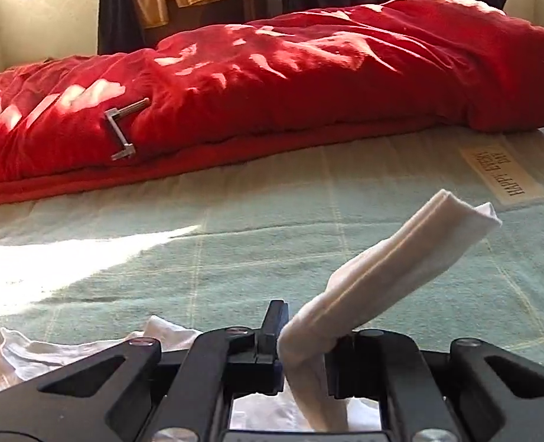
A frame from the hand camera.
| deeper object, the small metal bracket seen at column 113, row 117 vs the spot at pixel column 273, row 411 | the small metal bracket seen at column 113, row 117 |
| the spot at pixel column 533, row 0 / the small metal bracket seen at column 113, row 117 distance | 241.5 cm |
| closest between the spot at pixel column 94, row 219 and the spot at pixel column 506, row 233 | the spot at pixel column 506, row 233 |
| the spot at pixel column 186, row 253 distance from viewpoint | 48.4 cm |
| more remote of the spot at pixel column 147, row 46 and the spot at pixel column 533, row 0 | the spot at pixel column 533, row 0 |
